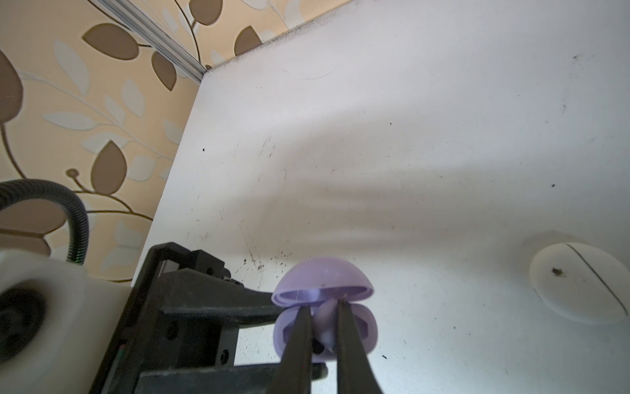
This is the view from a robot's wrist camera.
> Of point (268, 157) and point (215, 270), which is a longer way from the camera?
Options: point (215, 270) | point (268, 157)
point (268, 157)
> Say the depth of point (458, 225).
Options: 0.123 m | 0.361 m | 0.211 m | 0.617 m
0.211 m
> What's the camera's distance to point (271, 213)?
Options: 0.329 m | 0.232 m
0.329 m
